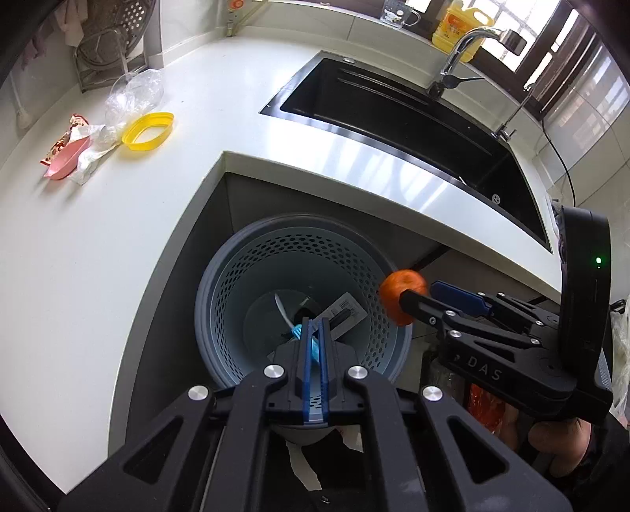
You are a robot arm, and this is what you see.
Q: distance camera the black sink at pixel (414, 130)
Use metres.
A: 0.595 m.
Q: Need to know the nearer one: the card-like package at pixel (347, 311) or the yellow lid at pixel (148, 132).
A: The yellow lid.
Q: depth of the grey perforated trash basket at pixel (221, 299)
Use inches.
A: 11.7 in.
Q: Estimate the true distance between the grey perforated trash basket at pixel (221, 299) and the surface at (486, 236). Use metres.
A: 0.392 m.
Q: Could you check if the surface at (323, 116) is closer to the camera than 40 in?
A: Yes.
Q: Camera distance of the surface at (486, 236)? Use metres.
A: 0.295 m.
